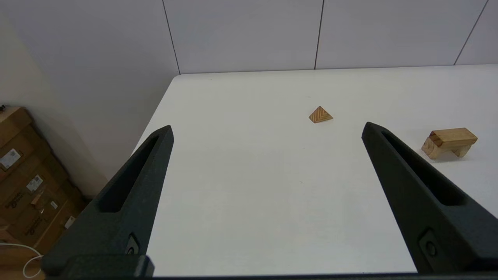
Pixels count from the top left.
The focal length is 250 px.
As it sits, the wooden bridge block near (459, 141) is 45 millimeters tall.
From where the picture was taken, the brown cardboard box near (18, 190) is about 882 millimeters away.
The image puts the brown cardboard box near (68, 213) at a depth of 1130 millimeters.
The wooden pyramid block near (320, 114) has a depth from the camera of 540 millimeters.
